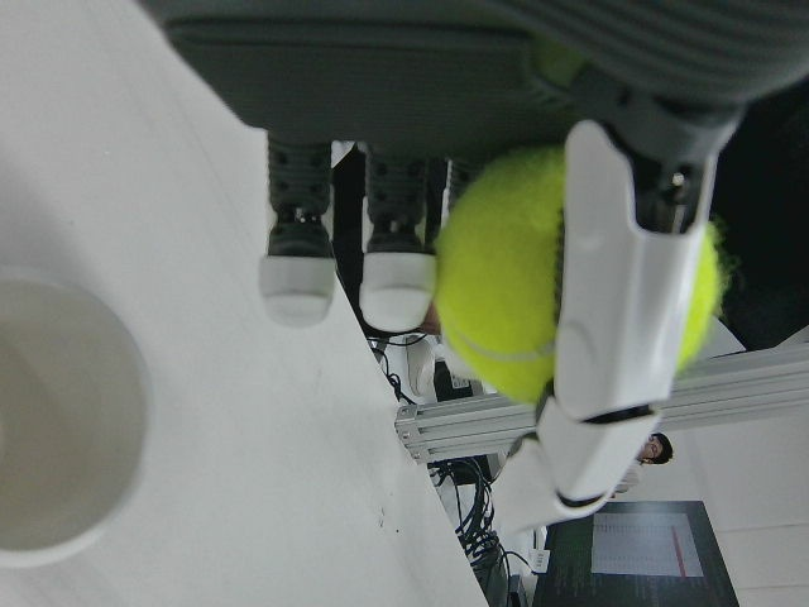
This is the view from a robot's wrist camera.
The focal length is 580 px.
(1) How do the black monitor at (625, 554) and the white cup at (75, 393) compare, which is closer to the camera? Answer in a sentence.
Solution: Between the white cup at (75, 393) and the black monitor at (625, 554), the nearer to the camera turns out to be the white cup.
